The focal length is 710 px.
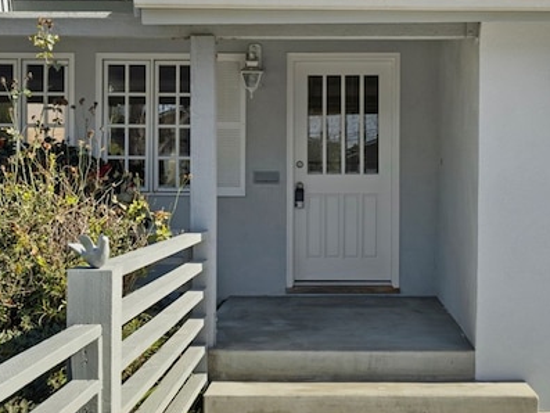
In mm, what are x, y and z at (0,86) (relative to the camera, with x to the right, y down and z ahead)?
(-2593, -1141, 6923)

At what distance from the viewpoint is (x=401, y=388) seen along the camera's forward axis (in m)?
4.74

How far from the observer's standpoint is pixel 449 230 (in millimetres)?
6047

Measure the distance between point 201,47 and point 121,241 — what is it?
1.48 m

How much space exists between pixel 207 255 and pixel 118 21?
5.88 ft

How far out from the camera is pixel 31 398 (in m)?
3.44

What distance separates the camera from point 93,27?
5191mm

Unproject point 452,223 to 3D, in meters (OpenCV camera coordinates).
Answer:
(1.51, 0.15, 5.91)

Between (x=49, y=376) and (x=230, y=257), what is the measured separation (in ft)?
11.2

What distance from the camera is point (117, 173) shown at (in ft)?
20.8

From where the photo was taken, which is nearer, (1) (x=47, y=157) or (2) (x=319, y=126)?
(1) (x=47, y=157)

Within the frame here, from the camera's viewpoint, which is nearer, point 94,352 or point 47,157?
point 94,352

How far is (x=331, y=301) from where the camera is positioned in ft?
21.5

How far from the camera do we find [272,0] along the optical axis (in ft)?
15.3

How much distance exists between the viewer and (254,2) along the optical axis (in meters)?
4.66

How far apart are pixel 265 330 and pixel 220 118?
7.47ft

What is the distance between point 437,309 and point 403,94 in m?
2.09

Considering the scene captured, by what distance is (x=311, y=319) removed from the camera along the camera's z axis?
5.89 metres

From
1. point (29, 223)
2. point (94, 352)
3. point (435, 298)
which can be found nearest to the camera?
point (94, 352)

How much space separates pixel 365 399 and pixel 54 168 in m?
2.76

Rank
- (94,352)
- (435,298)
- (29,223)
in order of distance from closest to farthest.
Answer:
(94,352) → (29,223) → (435,298)

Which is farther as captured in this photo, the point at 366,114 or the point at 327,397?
the point at 366,114

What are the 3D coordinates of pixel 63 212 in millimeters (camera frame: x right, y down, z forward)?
(-1344, 38, 4639)
